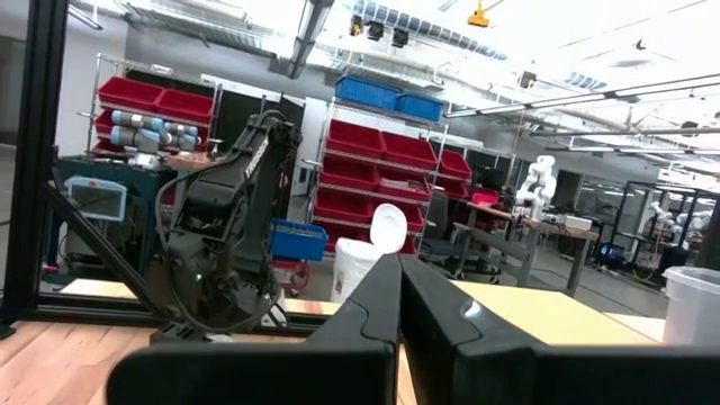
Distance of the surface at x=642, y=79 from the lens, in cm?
About 438.3 cm from the camera.

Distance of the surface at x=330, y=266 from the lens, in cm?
About 329.7 cm from the camera.

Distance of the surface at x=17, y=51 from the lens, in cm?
About 396.0 cm from the camera.

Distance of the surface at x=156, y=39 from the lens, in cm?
About 434.7 cm from the camera.

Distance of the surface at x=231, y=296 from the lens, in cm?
About 50.9 cm from the camera.

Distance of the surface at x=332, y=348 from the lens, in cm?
About 3.5 cm from the camera.

